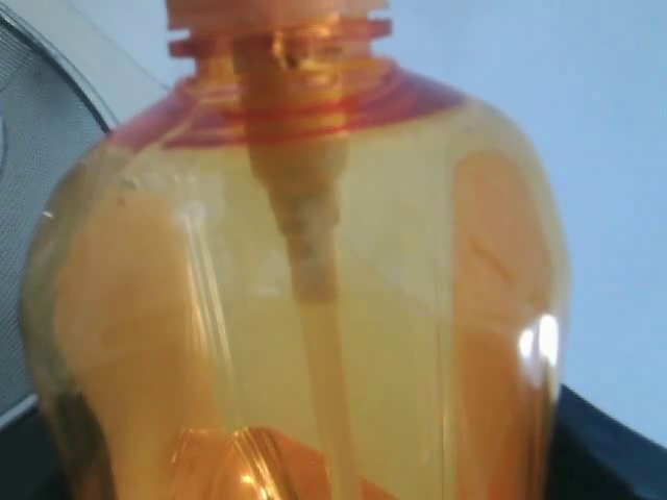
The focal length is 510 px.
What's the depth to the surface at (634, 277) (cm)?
42.1 centimetres or so.
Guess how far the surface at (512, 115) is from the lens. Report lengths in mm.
Roughly 384 millimetres.
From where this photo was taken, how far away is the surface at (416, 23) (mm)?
Somewhere near 372 millimetres.
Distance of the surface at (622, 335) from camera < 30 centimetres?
no
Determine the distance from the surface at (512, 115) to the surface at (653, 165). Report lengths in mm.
108 millimetres or so.
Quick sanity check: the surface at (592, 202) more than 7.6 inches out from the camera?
yes
